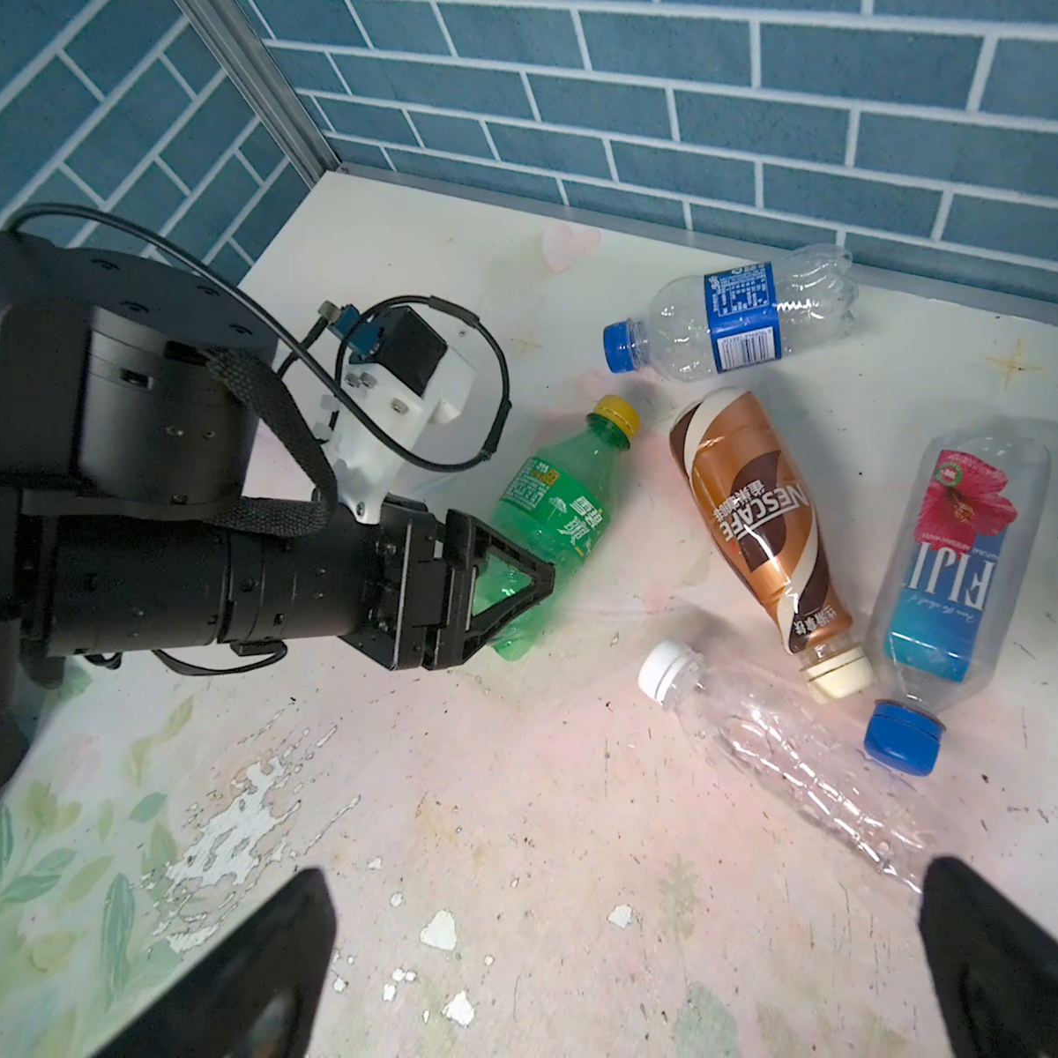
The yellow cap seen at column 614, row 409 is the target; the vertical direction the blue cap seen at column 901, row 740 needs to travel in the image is up.
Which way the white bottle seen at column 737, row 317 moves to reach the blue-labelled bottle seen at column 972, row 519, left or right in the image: right.
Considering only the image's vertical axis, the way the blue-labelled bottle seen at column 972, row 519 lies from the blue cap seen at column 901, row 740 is up.
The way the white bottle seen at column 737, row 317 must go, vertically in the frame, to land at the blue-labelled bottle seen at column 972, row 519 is down.
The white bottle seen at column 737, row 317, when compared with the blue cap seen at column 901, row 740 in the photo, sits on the left.
